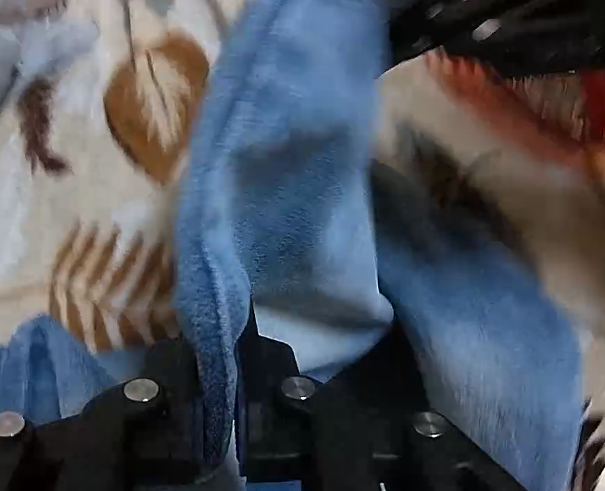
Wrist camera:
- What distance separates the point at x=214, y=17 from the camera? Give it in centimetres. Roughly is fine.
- 38 centimetres.
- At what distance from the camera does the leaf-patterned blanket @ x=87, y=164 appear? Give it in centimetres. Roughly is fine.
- 30 centimetres.
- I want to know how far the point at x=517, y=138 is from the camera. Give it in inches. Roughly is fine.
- 12 inches.
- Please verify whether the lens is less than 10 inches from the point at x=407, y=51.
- Yep.
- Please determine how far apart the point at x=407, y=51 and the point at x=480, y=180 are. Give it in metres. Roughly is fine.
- 0.17 metres.
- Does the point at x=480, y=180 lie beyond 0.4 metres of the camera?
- Nope.
